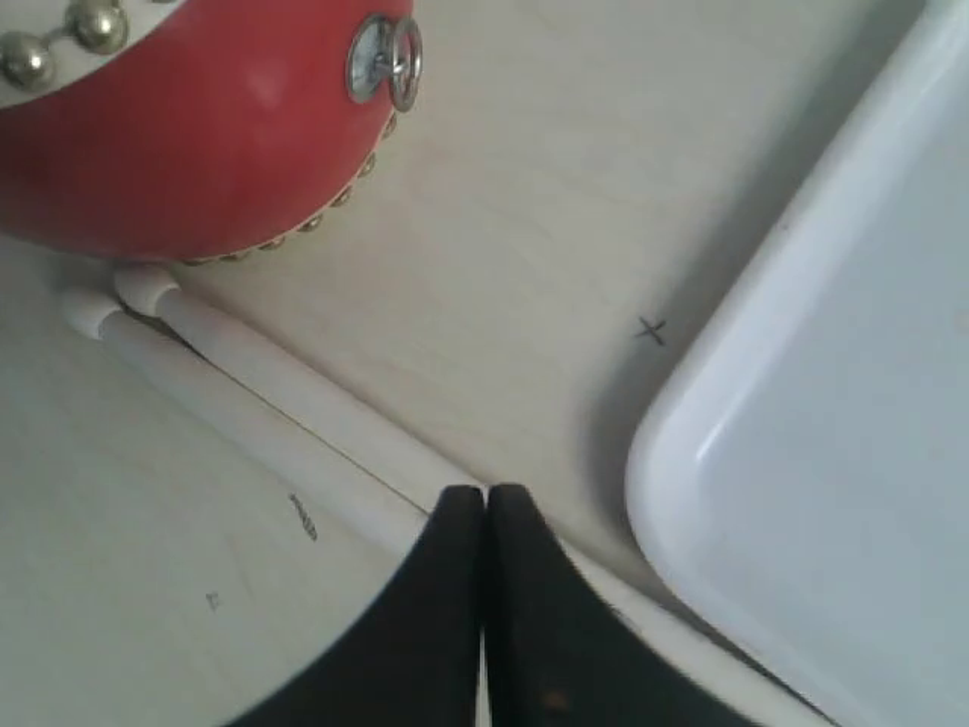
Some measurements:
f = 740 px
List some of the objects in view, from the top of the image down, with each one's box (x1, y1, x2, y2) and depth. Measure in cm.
1. white plastic tray: [627, 0, 969, 727]; 18.4 cm
2. wooden drumstick: [115, 265, 830, 727]; 20.2 cm
3. wooden drumstick: [62, 289, 425, 554]; 20.1 cm

